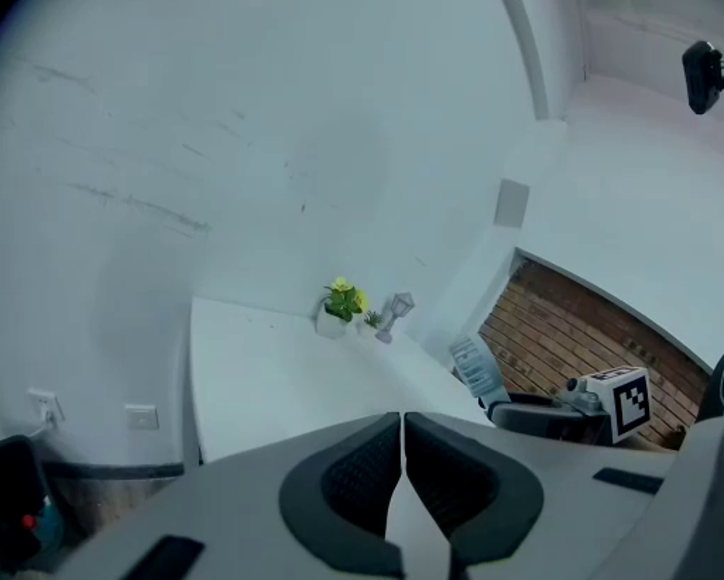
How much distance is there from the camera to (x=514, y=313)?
3.095 ft

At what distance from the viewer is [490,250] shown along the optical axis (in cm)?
92.3

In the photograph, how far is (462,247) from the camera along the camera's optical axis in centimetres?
89.2

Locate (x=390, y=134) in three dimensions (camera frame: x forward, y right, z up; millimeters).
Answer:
(469, 57, 387)

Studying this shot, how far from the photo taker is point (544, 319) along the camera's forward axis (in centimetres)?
83.2

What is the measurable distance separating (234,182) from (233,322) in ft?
0.874

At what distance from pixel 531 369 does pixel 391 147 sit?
44.43 inches

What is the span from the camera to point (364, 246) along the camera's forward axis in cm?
60.0

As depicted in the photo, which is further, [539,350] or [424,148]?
[539,350]

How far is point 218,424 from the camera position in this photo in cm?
20.8

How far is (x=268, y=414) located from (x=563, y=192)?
4.556ft

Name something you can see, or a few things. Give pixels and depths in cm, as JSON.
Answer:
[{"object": "fan", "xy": [477, 366], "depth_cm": 19.1}]

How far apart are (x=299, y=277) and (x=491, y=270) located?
0.860 meters

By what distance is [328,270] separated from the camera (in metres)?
0.569

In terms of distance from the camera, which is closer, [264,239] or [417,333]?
[264,239]

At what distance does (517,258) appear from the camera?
958 millimetres

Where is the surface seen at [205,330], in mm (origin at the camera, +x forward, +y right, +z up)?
(342, -281, -67)

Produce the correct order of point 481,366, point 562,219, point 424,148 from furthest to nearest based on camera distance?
1. point 562,219
2. point 424,148
3. point 481,366
